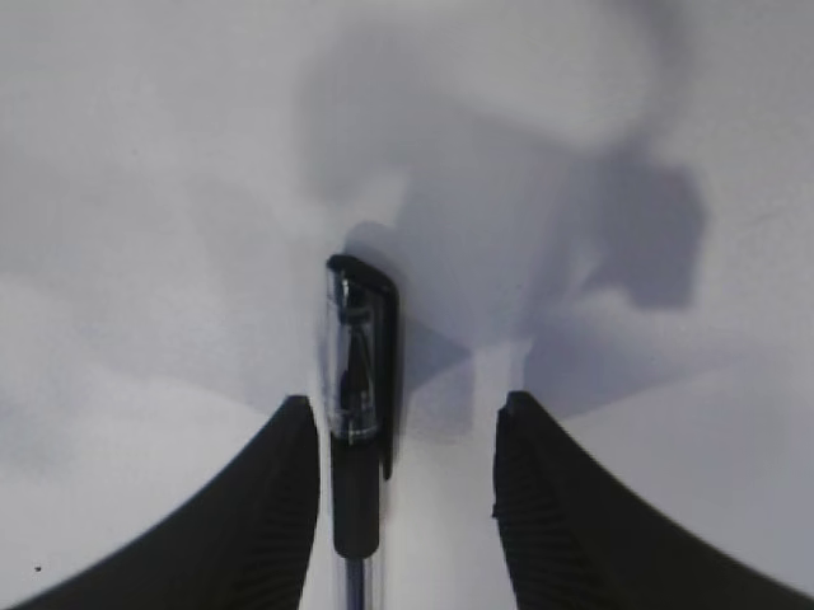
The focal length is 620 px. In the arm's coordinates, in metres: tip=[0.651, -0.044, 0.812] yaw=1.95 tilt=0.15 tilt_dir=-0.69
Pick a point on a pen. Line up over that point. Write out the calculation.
Pen: pixel (356, 413)
Spot straight below the gripper: (406, 391)
Error right in the picture ~ -0.009 m
Error up in the picture ~ -0.002 m
Picture right, in the arm's axes = (cos(yaw), sin(yaw)) = (cos(1.95), sin(1.95)) = (-0.370, 0.929)
Picture up, in the arm's axes = (-sin(yaw), cos(yaw)) = (-0.929, -0.370)
Move = error right * picture right + error up * picture up = -0.009 * (-0.370, 0.929) + (-0.002) * (-0.929, -0.370) = (0.005, -0.008) m
New position = tip + move = (0.651, -0.044) + (0.005, -0.008) = (0.656, -0.052) m
Distance to move = sqrt(0.005**2 + (-0.008)**2) = 0.009 m
Already lined up (within 0.02 m)? 0.009 < 0.02, so yes
